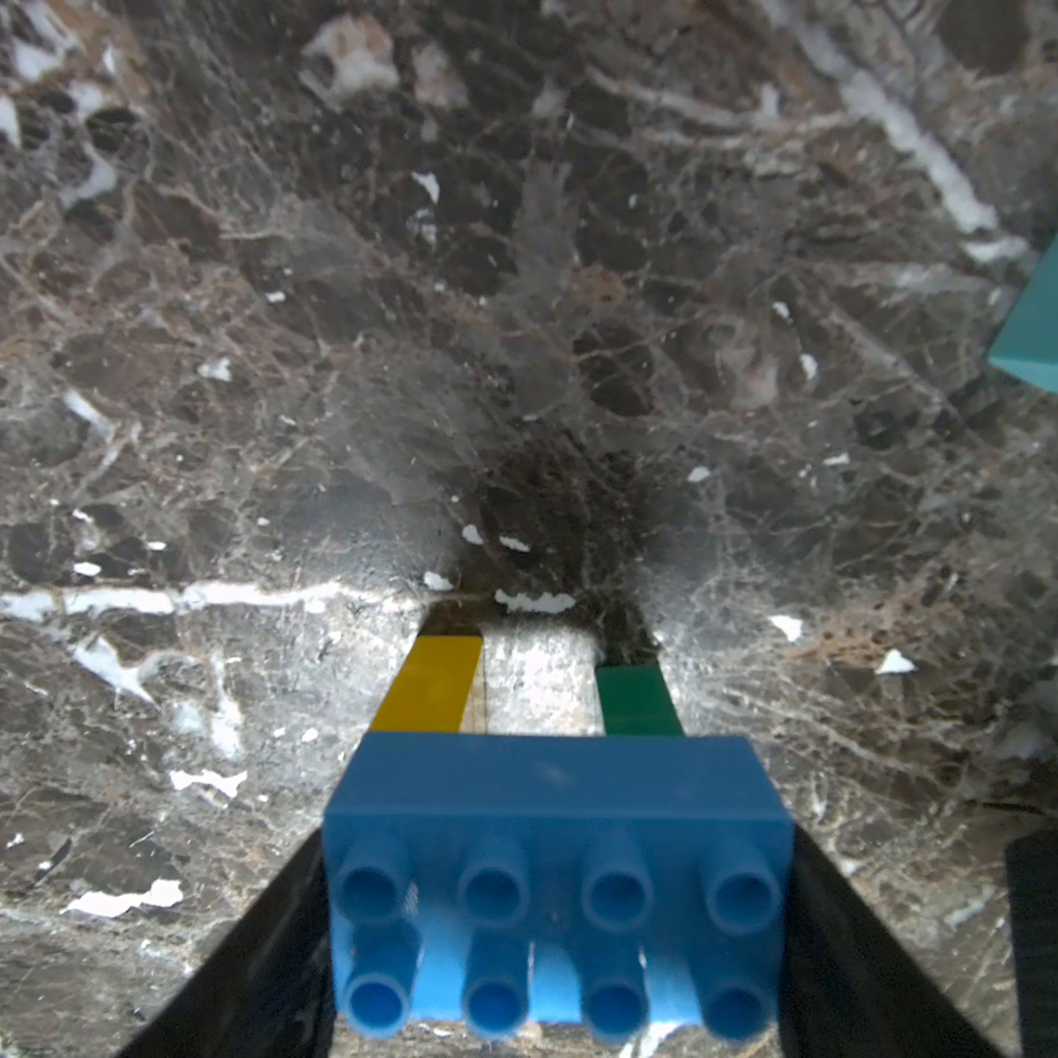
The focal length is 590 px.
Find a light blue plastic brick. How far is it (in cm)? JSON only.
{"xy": [559, 879], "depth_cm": 7.9}
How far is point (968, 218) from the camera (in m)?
0.113
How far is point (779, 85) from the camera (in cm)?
10.6
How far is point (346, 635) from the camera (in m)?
0.136
